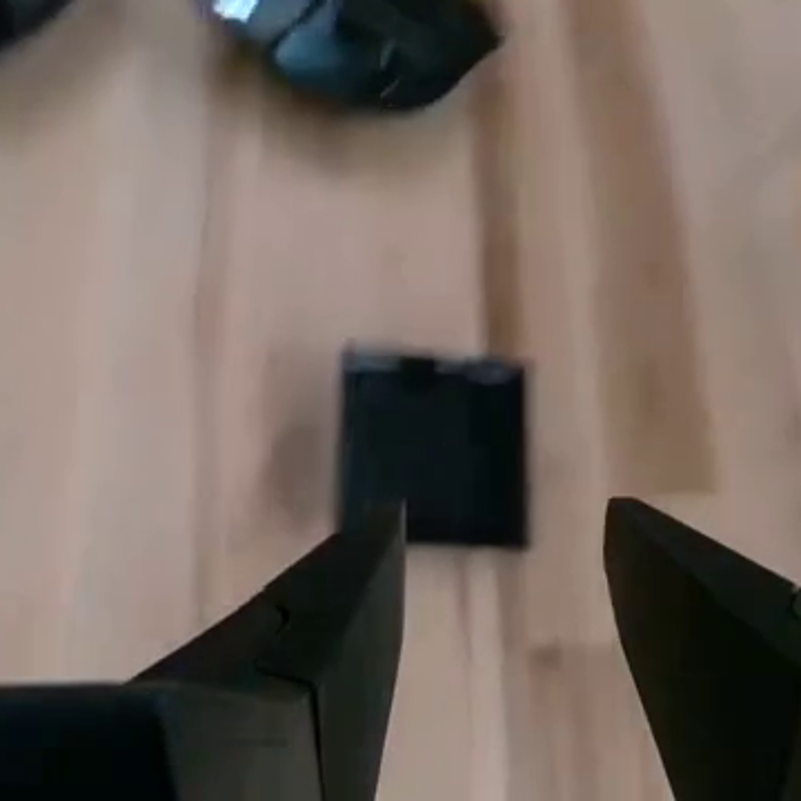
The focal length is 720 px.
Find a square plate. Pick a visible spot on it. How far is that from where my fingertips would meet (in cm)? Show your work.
Where the fingertips would meet: at (515, 523), depth ≈ 10.9 cm
Square plate: at (434, 446), depth ≈ 23.4 cm
Ahead = object depth - fingertip depth = 23.4 - 10.9 = 12.5 cm
Right of the fingertips ≈ -1.4 cm
Down from the fingertips ≈ -0.4 cm
Straight-line distance = √(ahead² + right² + down²) = √(12.5² + (-1.4)² + (-0.4)²) = 12.6 cm
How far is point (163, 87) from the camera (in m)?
0.257
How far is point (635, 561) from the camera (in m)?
0.092
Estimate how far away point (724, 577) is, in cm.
7.6
